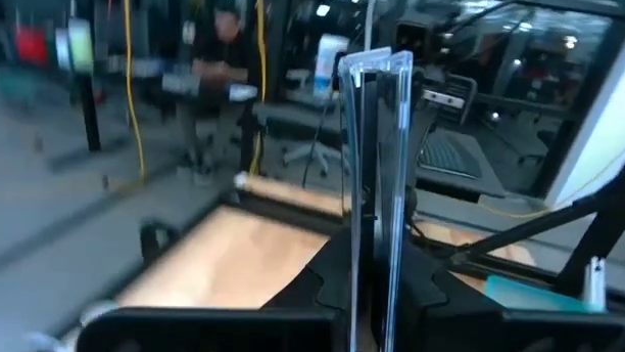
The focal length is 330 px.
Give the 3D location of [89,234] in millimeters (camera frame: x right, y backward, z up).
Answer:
(-1282, -1896, -339)

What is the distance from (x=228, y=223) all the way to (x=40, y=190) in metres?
2.23

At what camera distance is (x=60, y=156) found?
268.6 cm

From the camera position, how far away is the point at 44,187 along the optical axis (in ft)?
7.38

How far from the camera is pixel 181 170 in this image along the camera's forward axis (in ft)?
9.23

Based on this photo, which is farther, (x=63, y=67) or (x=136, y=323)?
(x=63, y=67)

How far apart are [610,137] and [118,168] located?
4.09m

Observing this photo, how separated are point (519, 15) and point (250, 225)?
11.708ft

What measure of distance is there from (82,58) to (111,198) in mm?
937

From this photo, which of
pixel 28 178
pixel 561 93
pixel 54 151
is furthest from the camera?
pixel 561 93

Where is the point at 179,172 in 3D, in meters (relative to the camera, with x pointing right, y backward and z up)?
(-1.109, -2.766, 0.028)

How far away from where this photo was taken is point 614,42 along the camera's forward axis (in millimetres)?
2826

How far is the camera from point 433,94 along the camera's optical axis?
1.320 feet

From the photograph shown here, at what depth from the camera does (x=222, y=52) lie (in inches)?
103.83

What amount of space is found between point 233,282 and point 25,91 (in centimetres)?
455.3

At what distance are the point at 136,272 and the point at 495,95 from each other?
369.8cm

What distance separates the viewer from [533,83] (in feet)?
10.47

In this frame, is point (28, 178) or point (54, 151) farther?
point (54, 151)

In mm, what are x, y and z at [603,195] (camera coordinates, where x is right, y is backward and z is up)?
(488, -541, -34)

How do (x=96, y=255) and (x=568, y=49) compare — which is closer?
(x=96, y=255)

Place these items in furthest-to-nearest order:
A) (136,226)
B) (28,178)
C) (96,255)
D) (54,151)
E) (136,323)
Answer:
(54,151)
(28,178)
(136,226)
(96,255)
(136,323)

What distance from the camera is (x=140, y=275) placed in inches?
20.63

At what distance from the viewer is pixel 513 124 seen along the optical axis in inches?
132.08
